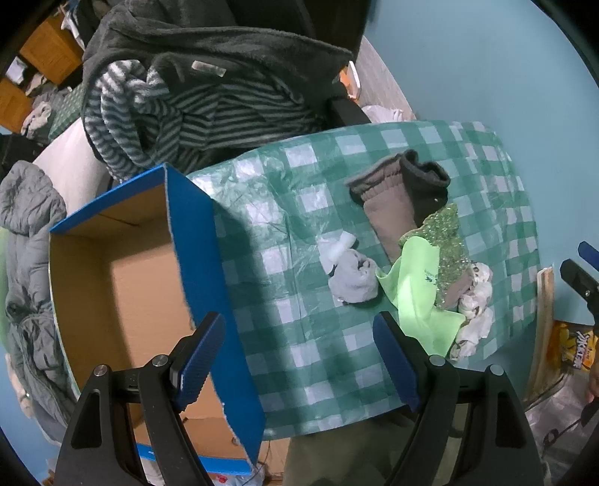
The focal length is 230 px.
Question: How far does the camera sit from the spot at (273,278)?
Answer: 26.8 cm

Question: Less than 20 cm between the lens and the spot at (488,182)?
Answer: no

Question: Can you tell how far the spot at (271,369) is from the camera?
Answer: 25.9 cm

